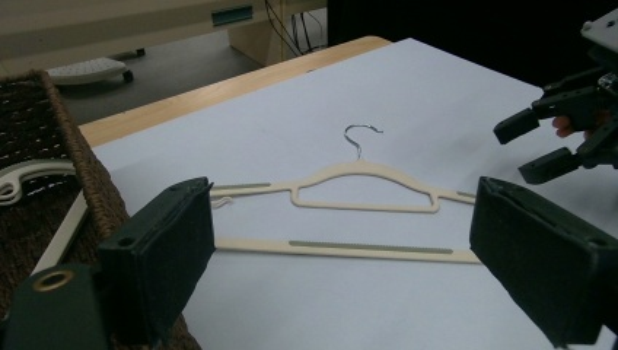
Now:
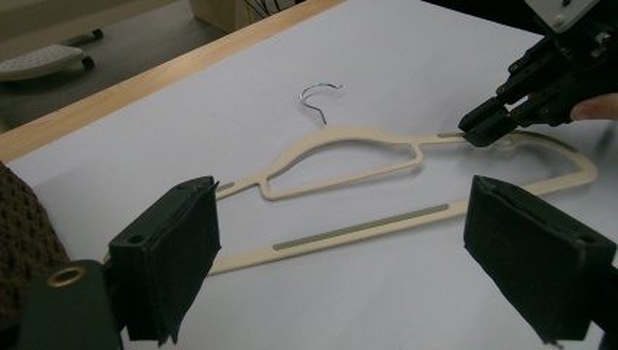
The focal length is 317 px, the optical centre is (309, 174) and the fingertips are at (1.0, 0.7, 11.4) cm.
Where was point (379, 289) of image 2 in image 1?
[396, 298]
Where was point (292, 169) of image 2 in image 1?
[324, 186]
